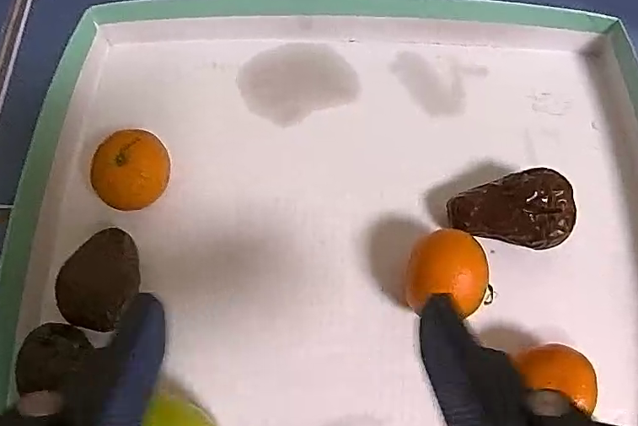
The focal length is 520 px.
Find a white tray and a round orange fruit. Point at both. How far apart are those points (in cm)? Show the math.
White tray: at (321, 126), depth ≈ 23.8 cm
Round orange fruit: at (129, 167), depth ≈ 20.5 cm
Offset in the image plane ≈ 8.3 cm
Depth offset = 23.8 − 20.5 = 3.3 cm
Straight-line distance = √(offset in the image plane² + depth offset²) = √(8.3² + 3.3²) = 8.9 cm
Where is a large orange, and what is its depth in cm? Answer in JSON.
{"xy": [447, 262], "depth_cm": 17.3}
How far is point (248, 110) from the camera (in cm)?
24.5
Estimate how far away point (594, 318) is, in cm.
18.8
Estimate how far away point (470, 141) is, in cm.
23.0
